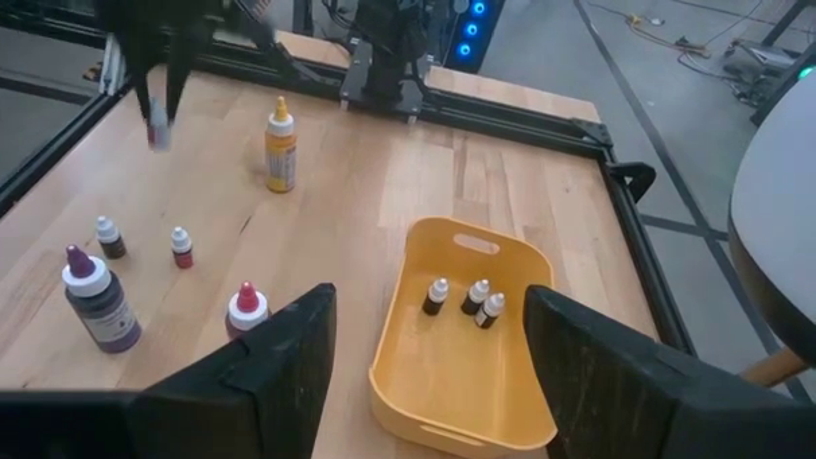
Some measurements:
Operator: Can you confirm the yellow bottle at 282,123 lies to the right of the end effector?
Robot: no
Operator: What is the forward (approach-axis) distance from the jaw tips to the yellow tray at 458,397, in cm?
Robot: Around 22.5 centimetres to go.
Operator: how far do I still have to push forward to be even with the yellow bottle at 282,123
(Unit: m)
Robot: Still 0.389 metres.
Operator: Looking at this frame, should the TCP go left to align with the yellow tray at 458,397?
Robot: no
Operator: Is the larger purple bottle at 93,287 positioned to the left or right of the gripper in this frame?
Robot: Confirmed: left.
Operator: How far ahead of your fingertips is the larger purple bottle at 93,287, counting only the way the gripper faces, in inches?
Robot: Approximately 7.1 inches.
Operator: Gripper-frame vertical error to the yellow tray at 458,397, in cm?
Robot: For the arm to point straight at the yellow tray at 458,397, its up/down shift in the gripper's frame is 21.9 centimetres down.
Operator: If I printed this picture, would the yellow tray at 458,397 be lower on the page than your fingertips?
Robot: Yes.
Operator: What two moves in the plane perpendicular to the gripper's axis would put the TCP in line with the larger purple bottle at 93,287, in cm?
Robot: It's 21.8 centimetres left and 8.5 centimetres down in the gripper's frame.
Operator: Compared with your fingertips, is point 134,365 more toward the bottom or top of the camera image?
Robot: Point 134,365 is nearer the bottom of the camera image than the fingertips.
